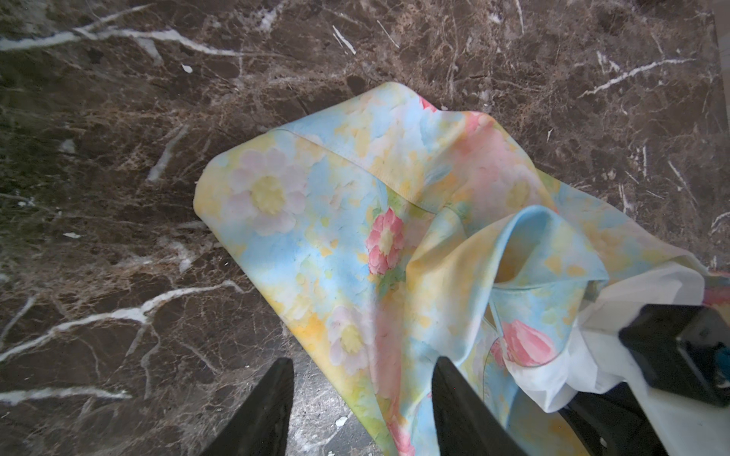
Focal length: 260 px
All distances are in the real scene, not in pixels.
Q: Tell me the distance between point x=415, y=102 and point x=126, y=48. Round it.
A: about 20 cm
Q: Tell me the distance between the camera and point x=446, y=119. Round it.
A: about 21 cm
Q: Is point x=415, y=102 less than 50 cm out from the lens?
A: yes
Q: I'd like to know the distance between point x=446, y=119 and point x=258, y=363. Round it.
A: about 23 cm
